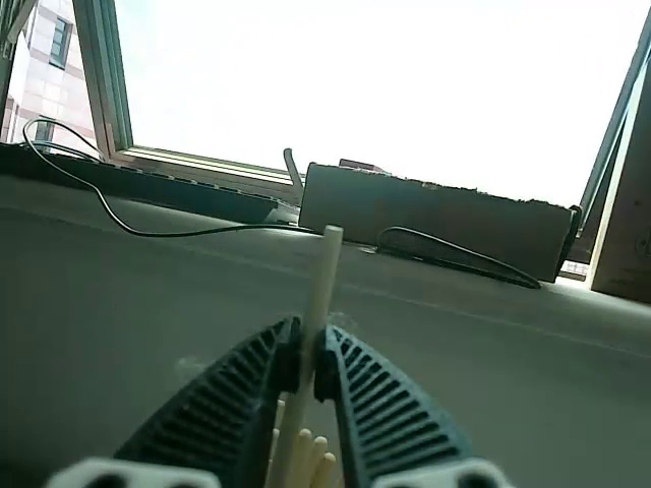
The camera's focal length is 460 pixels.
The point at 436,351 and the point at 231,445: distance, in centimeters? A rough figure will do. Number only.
27
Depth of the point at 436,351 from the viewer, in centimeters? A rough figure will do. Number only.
33
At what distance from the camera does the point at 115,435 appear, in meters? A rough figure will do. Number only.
0.41
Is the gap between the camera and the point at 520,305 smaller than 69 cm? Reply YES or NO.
YES
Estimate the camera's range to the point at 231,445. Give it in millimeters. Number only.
81
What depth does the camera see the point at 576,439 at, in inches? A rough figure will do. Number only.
12
